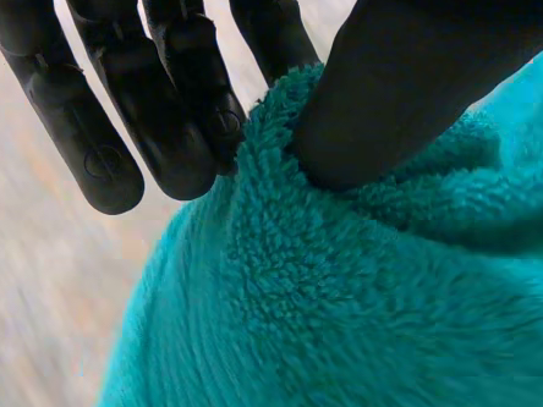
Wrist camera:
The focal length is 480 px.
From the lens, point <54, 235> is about 56.7cm away.
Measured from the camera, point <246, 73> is 60.9cm away.
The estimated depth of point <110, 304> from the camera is 55.8cm.
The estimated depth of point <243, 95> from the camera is 60.8cm.
